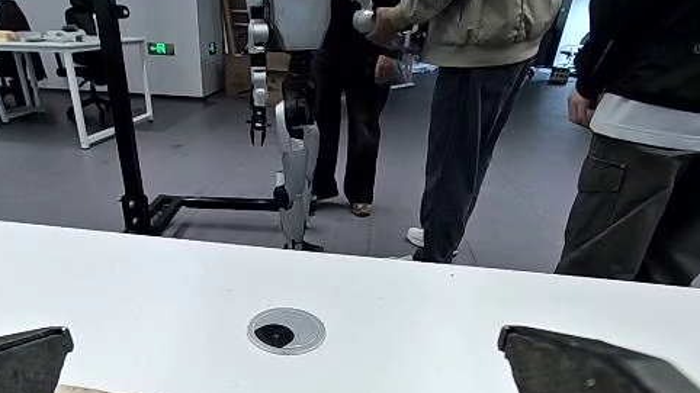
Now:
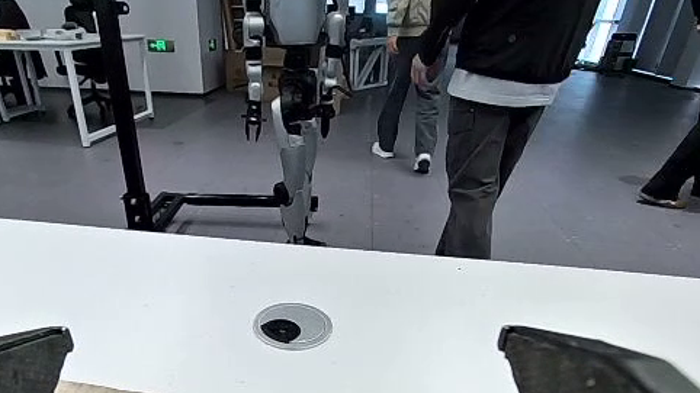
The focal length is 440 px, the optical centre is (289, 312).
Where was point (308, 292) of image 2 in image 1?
[303, 297]
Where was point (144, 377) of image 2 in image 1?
[138, 381]
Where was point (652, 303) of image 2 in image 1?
[642, 312]
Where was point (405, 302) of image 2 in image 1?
[398, 308]
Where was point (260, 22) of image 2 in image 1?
[265, 29]
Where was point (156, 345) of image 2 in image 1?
[150, 349]
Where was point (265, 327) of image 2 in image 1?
[258, 331]
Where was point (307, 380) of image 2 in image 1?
[299, 385]
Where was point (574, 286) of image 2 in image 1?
[565, 294]
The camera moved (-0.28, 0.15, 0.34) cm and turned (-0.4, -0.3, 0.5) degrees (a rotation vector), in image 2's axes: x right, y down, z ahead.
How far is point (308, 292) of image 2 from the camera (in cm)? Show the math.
Same point in image 1: (303, 297)
Lens distortion: small
With the camera's turn undone = (303, 297) rotated by (0.4, 0.3, -0.5) degrees = (305, 294)
Parallax in x = 305 - 308 = -3 px, too small to triangulate
Depth ≈ 36.7 cm
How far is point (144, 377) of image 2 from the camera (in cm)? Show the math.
Same point in image 1: (138, 381)
Lens distortion: small
With the camera's turn undone = (138, 381) rotated by (0.4, 0.3, -0.5) degrees = (141, 379)
Parallax in x = 141 - 144 = -3 px, too small to triangulate
Depth ≈ 28.0 cm
